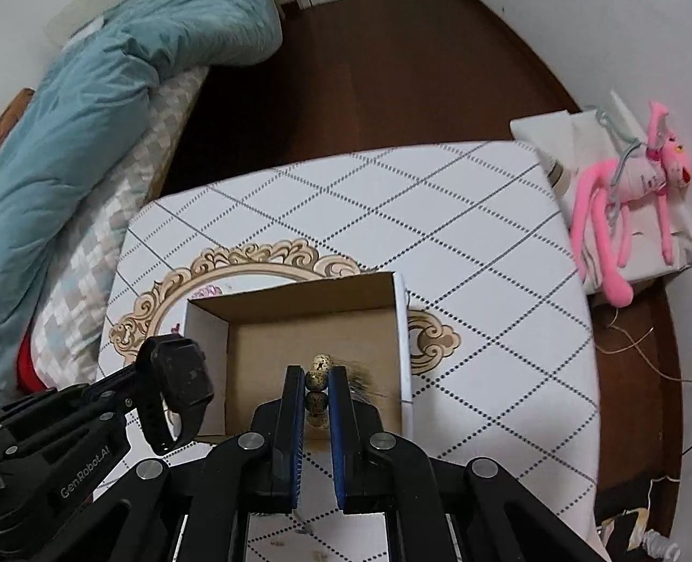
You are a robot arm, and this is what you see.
Question: Could you estimate how far the spot at <146, 491> is from the camera (cm)? Just the number.
Answer: 4.8

Question: Which of these is closer to the viewer: the spot at <224, 256> or the spot at <151, 356>?
Answer: spot at <151, 356>

Question: what is distance of the spot at <466, 57> to the camera
[cm] Just the number.
Answer: 105.2

Question: What's the camera's distance to the spot at <56, 138> (cm)? Just the number.
Answer: 33.4

Question: depth from camera for the spot at <47, 380>
[cm] Just the number.
Answer: 32.6

